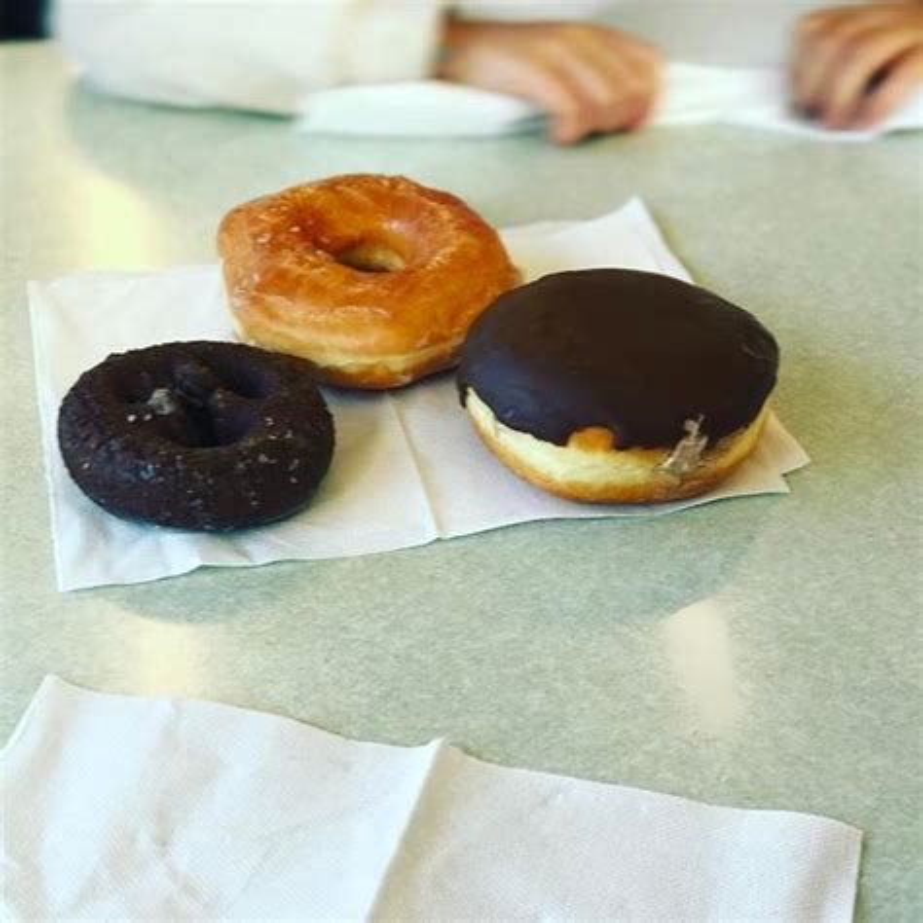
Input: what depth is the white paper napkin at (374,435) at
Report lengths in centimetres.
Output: 63.5 cm.
